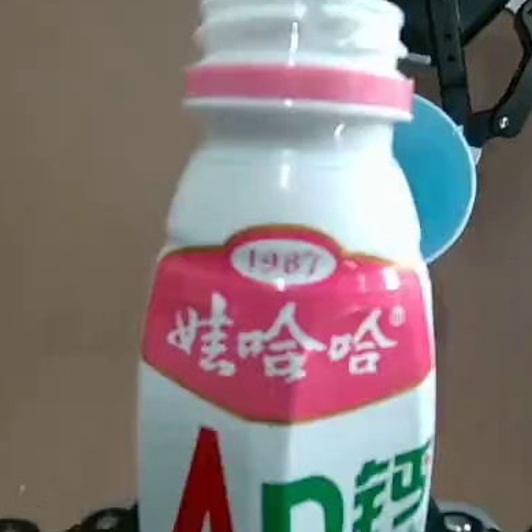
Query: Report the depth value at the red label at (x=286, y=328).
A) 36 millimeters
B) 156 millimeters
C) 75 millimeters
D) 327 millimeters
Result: C
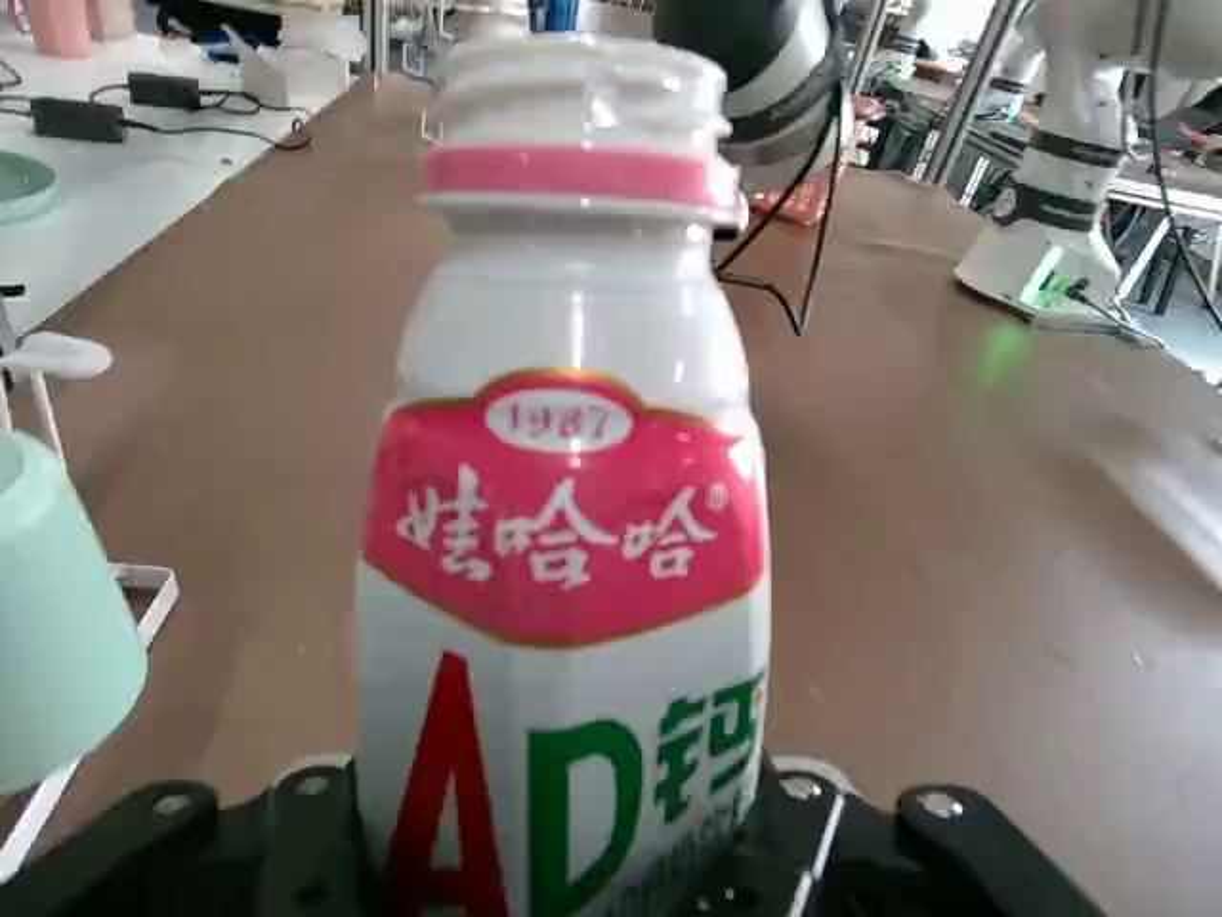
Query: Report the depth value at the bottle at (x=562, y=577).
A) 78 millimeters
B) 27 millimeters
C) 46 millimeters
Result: A
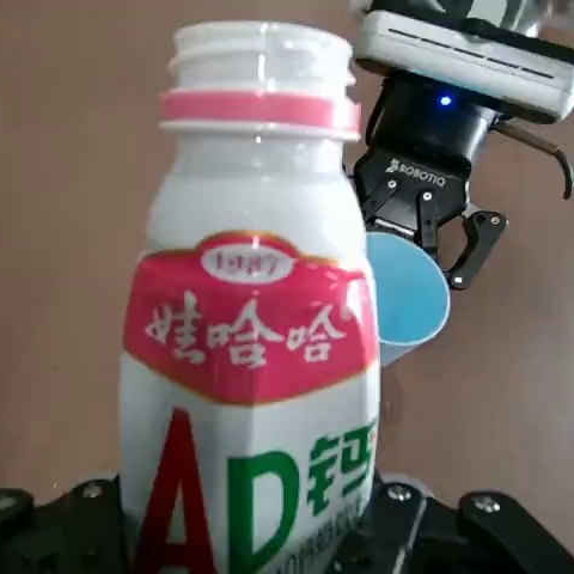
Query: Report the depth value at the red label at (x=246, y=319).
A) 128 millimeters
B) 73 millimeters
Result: B
